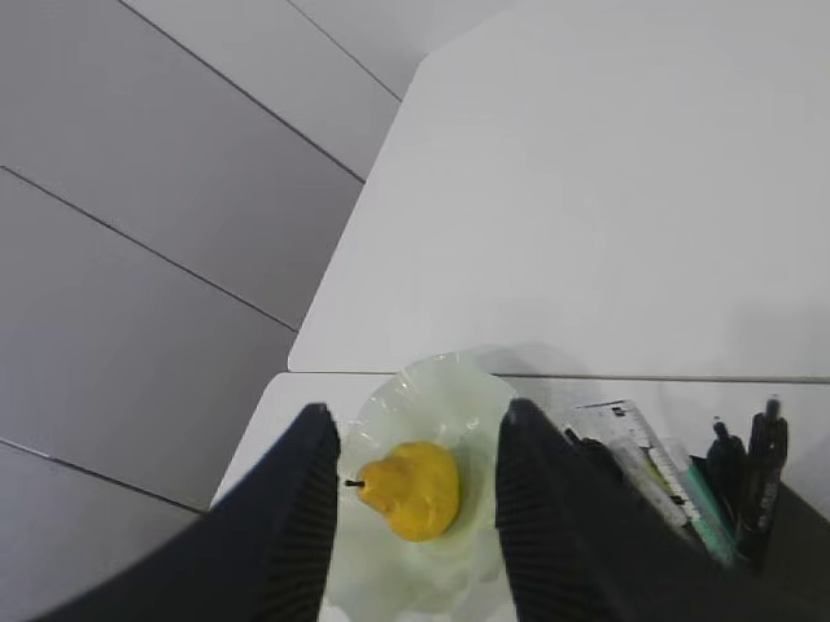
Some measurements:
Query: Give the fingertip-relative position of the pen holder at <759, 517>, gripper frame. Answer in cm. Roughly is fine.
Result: Right 14 cm / down 11 cm / forward 9 cm
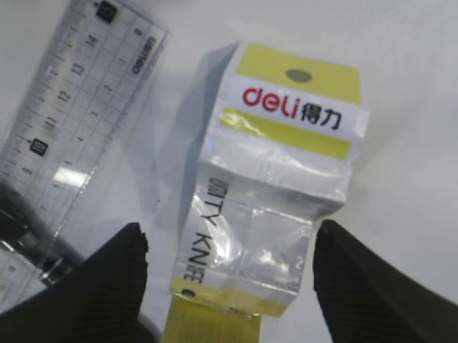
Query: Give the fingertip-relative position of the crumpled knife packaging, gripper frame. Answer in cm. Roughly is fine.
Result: Right 1 cm / up 3 cm / back 2 cm
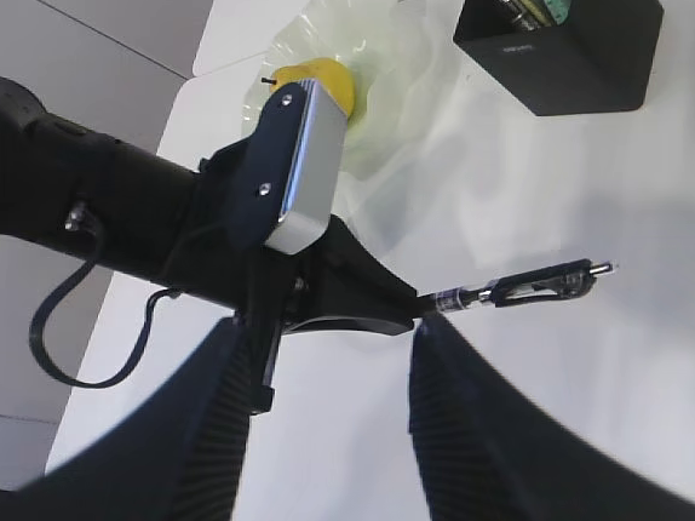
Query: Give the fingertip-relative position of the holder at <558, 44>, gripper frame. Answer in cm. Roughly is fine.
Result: Right 13 cm / up 2 cm / forward 23 cm
